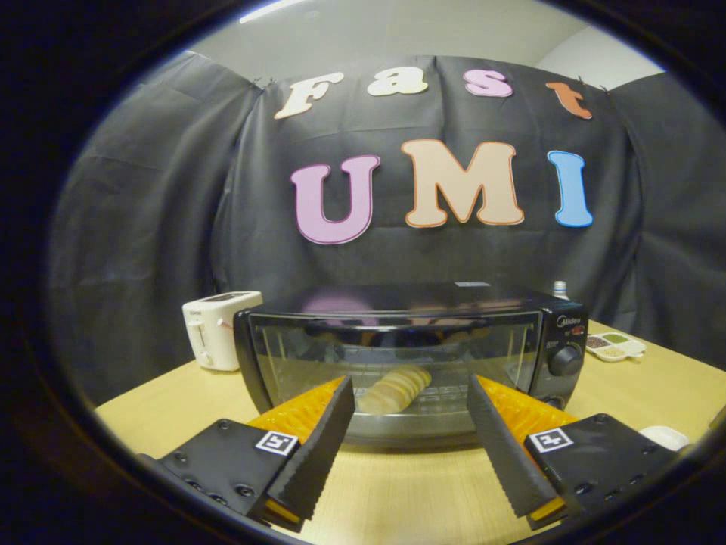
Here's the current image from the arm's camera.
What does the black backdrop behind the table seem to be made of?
Fabric

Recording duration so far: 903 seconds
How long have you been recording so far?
I have been recording for 903 seconds so far.

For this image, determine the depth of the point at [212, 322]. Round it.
0.40m from the camera.

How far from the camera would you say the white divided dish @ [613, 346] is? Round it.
It's roughly 0.31m from the lens.

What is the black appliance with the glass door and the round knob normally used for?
Baking or heating food

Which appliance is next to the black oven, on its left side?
A white toaster

